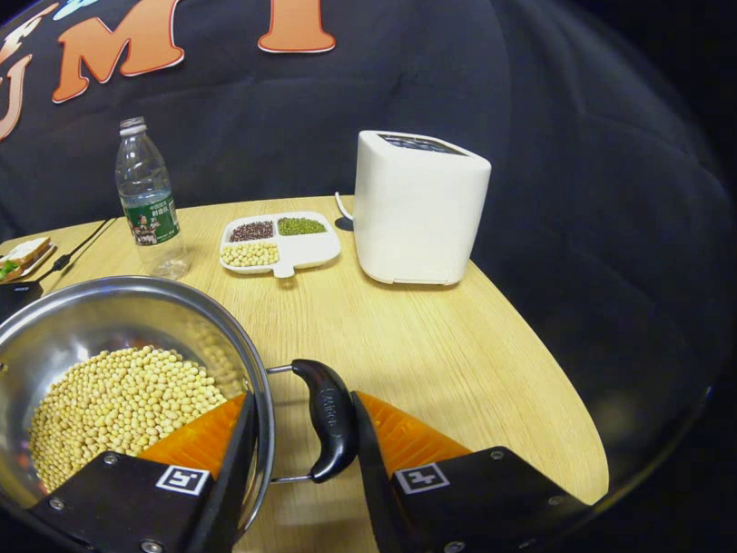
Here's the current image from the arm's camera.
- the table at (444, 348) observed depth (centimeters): 24.9
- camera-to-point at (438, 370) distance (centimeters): 22.8
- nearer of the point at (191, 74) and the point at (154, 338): point at (154, 338)
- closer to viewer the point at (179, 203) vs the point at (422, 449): point at (422, 449)
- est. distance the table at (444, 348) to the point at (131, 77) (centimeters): 75.5
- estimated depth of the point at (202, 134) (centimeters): 45.9
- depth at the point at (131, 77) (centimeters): 30.0
